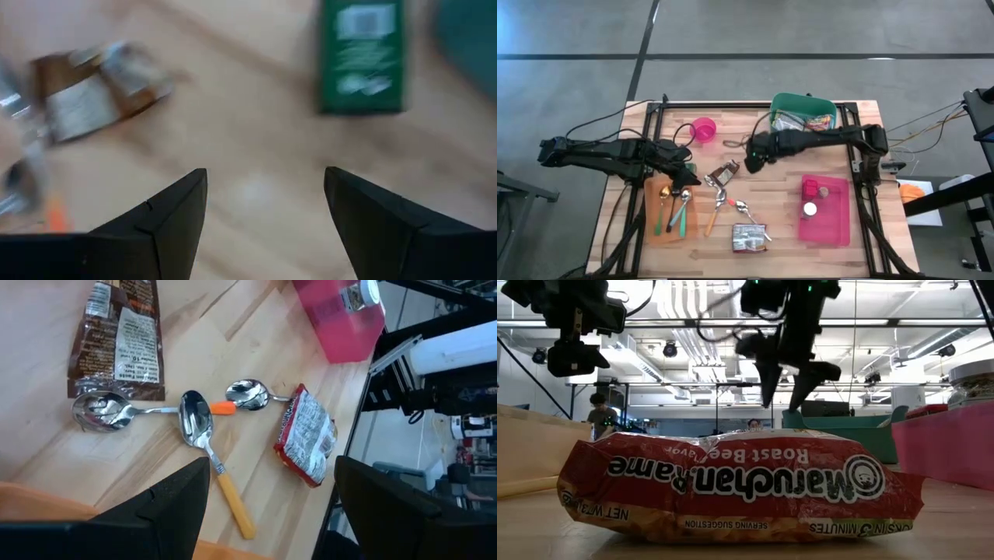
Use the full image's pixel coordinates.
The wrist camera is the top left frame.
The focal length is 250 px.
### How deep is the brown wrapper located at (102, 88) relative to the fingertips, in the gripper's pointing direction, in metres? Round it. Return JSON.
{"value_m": 0.10}

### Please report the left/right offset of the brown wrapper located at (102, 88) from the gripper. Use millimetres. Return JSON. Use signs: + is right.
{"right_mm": -121}

